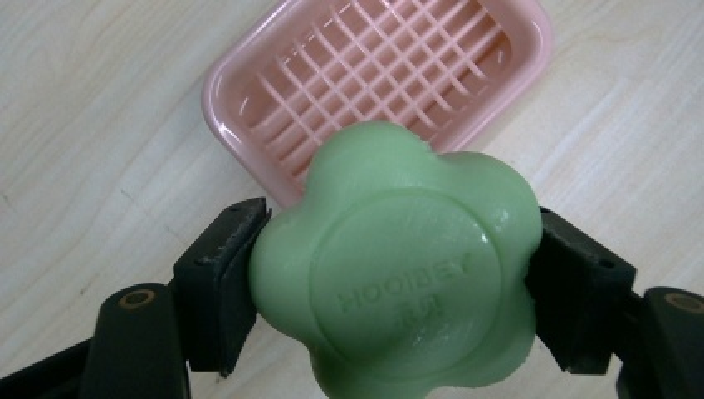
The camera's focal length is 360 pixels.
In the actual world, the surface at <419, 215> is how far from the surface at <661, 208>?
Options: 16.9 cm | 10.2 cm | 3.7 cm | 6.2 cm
16.9 cm
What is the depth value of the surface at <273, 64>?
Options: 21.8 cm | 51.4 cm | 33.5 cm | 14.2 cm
14.2 cm
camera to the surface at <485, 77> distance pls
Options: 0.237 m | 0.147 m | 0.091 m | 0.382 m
0.147 m
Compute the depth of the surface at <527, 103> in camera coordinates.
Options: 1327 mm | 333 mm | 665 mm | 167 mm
167 mm
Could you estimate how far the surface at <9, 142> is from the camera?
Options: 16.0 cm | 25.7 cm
16.0 cm
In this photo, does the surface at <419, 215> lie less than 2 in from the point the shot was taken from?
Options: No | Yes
No
